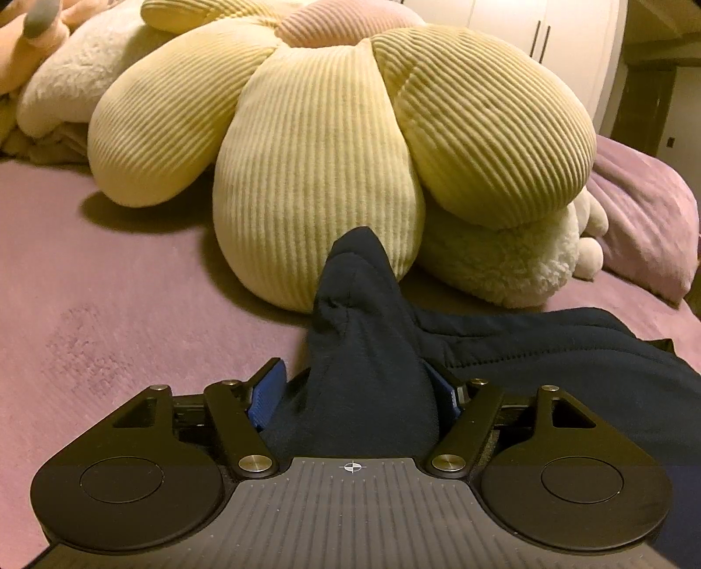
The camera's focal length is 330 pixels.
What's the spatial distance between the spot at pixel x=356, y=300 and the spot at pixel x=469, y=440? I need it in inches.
About 3.2 inches
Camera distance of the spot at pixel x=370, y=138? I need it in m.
About 0.176 metres
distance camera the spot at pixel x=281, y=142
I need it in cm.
About 17.7 centimetres
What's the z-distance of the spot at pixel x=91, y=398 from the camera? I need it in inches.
About 4.5 inches
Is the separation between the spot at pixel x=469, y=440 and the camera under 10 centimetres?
Yes
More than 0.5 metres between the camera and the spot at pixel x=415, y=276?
No
